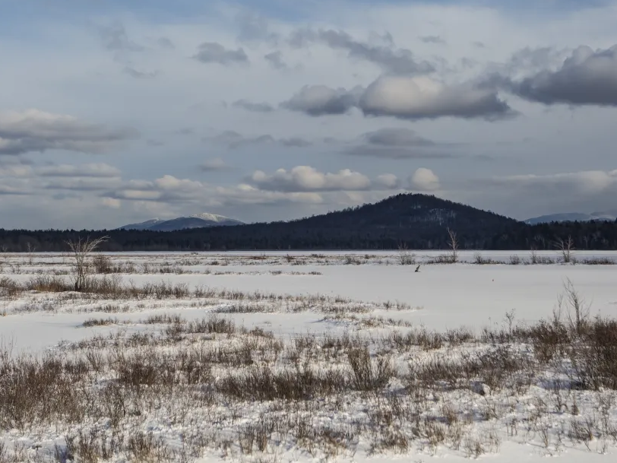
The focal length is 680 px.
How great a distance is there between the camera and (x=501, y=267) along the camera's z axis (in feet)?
230

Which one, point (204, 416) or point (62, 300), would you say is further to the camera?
point (62, 300)

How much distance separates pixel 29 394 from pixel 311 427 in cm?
472

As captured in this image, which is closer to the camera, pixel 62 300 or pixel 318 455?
pixel 318 455

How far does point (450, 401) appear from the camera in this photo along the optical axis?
9522mm

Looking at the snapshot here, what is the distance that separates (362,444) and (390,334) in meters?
11.9

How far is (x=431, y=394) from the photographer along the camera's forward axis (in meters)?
10.0

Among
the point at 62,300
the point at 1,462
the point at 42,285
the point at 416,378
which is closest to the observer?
the point at 1,462

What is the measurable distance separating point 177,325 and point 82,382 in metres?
9.96

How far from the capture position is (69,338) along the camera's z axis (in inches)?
807

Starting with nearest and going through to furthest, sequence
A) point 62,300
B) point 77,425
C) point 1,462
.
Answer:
point 1,462 < point 77,425 < point 62,300

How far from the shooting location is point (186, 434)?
8.43 meters

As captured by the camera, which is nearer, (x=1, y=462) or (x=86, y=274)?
(x=1, y=462)

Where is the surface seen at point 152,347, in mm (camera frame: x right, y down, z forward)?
(-3825, 2867, 17160)

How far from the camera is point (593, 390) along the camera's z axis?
10.1 m

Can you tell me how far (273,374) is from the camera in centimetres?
1228

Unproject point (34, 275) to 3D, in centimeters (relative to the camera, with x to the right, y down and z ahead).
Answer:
(-2117, 340, 5468)

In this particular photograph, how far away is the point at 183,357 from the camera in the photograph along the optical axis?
14.5 meters

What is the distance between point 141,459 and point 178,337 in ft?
39.3

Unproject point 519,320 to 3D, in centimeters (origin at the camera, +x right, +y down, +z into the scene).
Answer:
(740, 313, 2323)

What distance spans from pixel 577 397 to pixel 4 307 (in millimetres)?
25555

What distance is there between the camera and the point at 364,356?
1311 centimetres

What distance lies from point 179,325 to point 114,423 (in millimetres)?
13250
